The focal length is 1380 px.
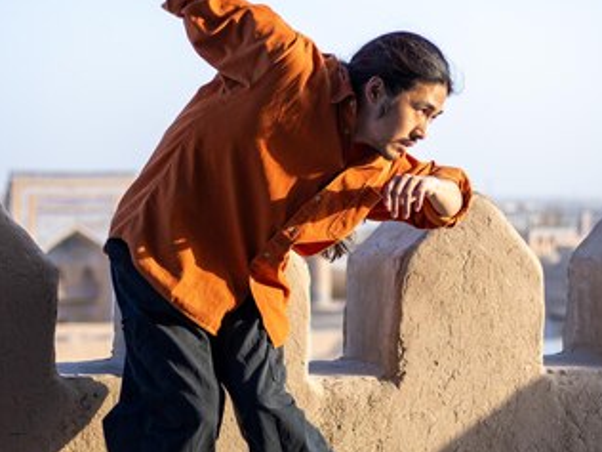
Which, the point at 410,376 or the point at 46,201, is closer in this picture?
the point at 410,376

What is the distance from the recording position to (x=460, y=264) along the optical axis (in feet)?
11.9

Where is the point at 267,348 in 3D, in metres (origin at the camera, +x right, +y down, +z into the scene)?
(-0.07, 0.26, 2.98)

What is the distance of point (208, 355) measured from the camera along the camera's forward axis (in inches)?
115

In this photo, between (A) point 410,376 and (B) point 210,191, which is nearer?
(B) point 210,191

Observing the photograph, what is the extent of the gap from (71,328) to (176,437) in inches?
860

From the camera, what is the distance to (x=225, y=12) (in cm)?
283

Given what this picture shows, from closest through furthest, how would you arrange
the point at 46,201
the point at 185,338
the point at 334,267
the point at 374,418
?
the point at 185,338
the point at 374,418
the point at 46,201
the point at 334,267

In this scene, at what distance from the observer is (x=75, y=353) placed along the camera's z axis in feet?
63.2

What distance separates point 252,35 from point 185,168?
0.31 meters

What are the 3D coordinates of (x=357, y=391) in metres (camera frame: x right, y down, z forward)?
(0.14, 0.42, 3.52)

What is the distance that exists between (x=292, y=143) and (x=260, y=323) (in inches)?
15.5

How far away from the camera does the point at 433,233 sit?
11.8 feet

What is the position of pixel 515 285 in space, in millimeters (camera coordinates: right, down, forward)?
(576, 159, 3701)

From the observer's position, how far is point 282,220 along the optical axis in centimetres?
294

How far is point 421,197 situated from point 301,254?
1.43 ft

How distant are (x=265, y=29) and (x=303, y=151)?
0.90ft

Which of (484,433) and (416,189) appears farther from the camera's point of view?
(484,433)

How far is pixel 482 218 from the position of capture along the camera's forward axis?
3.65 metres

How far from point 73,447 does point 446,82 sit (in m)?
1.23

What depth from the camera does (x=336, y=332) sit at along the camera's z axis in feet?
82.8

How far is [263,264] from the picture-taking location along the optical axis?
292 cm

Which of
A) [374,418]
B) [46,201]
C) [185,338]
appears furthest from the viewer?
[46,201]
